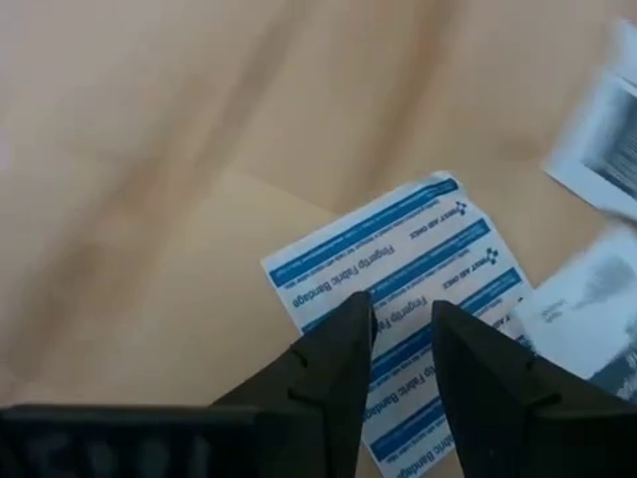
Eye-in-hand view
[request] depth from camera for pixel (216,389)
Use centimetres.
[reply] Pixel (216,389) sits about 10.5cm away.
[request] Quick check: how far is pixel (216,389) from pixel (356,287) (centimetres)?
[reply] roughly 4.2cm
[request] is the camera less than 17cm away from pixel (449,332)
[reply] Yes.
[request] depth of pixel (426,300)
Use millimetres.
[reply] That's 113mm.
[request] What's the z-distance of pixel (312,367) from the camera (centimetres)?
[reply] 7.1cm, roughly.
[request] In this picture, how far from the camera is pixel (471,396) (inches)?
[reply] 3.0in or so.
